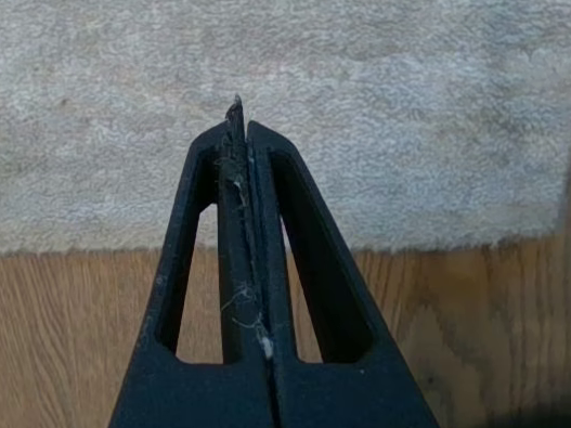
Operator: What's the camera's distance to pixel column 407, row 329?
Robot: About 55.7 centimeters.
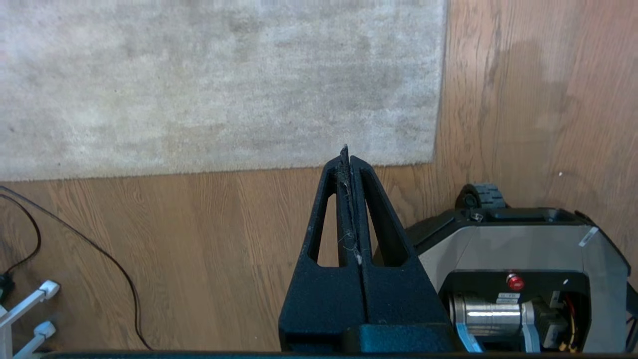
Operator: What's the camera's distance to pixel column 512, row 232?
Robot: About 57.1 centimeters.
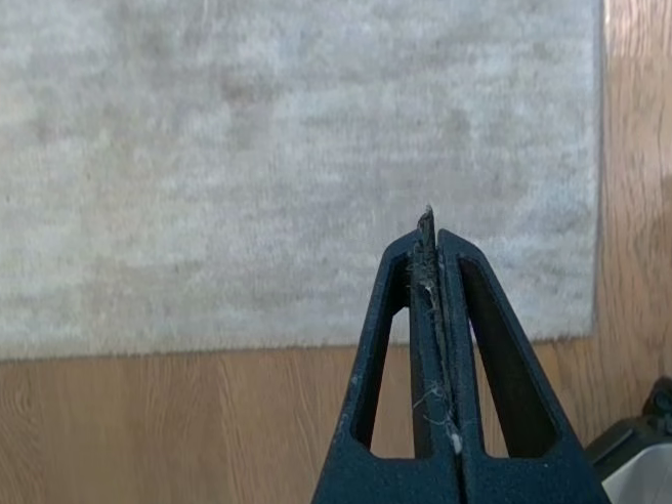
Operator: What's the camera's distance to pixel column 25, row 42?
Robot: About 87.5 centimeters.
